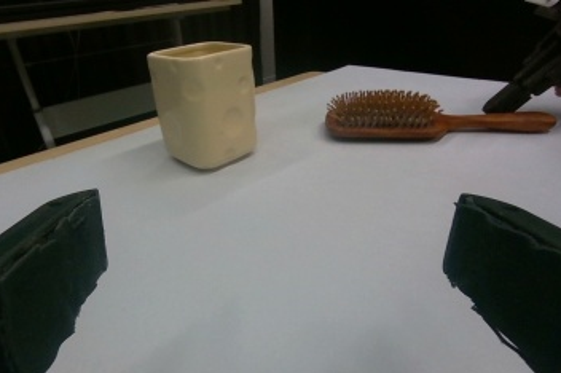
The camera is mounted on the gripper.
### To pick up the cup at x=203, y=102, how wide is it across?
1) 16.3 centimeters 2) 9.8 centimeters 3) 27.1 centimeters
2)

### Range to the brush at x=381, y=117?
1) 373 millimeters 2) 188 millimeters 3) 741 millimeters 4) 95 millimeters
1)

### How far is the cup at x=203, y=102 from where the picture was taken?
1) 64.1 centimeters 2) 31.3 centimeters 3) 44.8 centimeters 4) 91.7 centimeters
2)

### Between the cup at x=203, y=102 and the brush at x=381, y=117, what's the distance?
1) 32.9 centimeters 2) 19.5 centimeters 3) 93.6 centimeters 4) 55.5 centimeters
2)

